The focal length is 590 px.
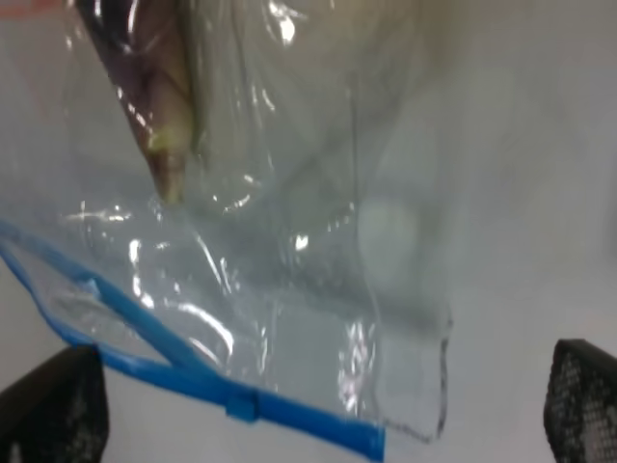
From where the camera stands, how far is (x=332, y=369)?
0.702ft

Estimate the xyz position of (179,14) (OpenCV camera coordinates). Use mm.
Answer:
(-51, -85, 231)

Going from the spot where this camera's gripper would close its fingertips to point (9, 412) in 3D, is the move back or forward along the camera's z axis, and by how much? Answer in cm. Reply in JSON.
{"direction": "back", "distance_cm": 2.9}

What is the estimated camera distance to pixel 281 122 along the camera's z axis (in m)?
0.22

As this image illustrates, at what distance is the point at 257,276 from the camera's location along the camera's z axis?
0.23m

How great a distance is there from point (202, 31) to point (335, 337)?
0.13 meters

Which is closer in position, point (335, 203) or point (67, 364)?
point (67, 364)

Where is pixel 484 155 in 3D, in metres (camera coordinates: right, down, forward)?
(0.051, -0.023, 0.174)

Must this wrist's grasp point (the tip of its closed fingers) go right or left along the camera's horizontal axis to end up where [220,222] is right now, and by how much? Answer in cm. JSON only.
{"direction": "left", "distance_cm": 4.0}

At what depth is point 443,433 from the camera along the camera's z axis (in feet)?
0.61

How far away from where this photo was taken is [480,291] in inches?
6.97

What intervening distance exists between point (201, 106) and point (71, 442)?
0.518 ft

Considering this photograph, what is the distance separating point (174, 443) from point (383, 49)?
199 millimetres

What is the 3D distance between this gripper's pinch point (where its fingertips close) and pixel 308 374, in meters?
0.10

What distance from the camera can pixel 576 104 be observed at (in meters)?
0.16

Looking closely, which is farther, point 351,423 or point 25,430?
point 351,423

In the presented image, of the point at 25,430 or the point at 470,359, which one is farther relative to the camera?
the point at 470,359

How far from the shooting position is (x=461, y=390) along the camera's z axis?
0.600 feet

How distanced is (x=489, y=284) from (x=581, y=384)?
63 millimetres

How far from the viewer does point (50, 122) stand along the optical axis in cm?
29.5

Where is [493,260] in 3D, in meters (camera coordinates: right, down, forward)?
(0.054, 0.008, 0.174)

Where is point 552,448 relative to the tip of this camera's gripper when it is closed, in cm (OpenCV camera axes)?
(4.9, 1.6, 0.6)

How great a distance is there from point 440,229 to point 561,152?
42 mm

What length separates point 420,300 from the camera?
19.0 cm

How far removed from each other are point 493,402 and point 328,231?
78mm
